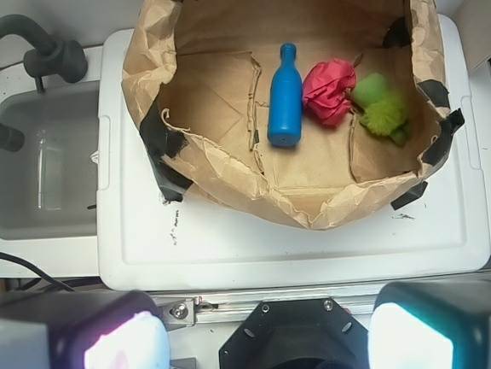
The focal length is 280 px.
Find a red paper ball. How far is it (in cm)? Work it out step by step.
Location: (330, 91)
Opposite edges: (302, 86), (347, 95)
Apparent size = √((347 - 302)² + (95 - 86)²) = 46 px
Real size ≈ 4.5 cm
Depth = focal length · real size / apparent size = 280 · 4.5 / 46 = 27.4 cm
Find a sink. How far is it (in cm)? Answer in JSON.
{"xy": [48, 172], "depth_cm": 33.9}
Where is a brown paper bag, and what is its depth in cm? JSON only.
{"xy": [213, 184], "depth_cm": 18.1}
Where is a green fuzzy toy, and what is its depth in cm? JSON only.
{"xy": [382, 108], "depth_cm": 26.8}
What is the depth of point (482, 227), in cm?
28.1
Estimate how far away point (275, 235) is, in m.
0.29
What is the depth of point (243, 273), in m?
0.28
